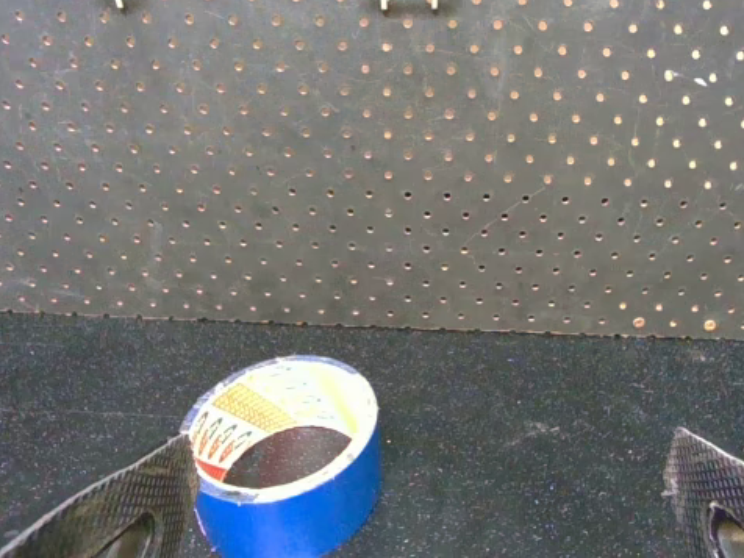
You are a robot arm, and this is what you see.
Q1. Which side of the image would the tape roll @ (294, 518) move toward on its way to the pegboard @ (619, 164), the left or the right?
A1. right

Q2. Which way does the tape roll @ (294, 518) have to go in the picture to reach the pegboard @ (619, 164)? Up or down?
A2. up

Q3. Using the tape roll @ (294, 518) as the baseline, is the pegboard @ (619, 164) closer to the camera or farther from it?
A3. farther

